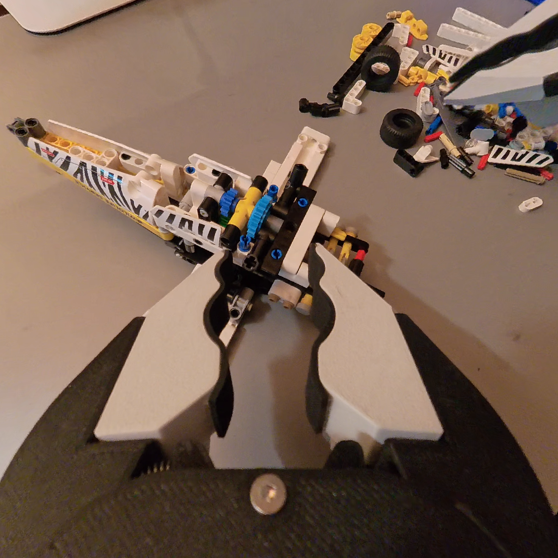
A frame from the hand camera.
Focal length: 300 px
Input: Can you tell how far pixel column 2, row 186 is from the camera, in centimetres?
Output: 22
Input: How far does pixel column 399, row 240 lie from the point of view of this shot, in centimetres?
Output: 21
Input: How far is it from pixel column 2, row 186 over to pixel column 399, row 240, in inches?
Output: 11
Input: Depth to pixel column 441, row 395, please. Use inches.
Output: 3
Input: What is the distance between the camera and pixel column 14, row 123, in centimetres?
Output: 18
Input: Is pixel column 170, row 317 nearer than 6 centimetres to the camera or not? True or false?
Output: False
